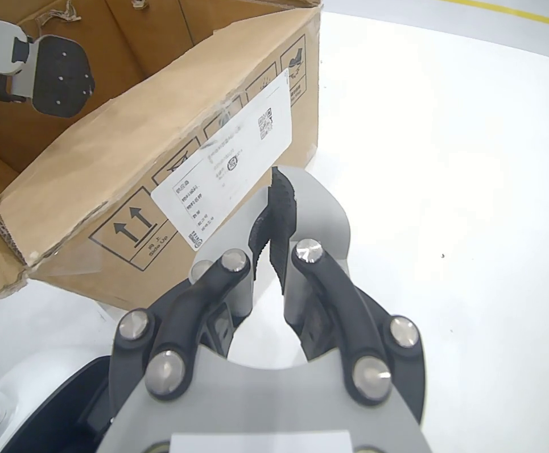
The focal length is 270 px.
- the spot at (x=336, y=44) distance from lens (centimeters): 41.9
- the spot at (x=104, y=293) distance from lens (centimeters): 15.5
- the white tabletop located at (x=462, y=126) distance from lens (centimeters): 31.5
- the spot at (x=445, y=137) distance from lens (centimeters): 31.0
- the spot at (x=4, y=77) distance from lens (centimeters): 16.4
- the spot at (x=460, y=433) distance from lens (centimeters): 19.7
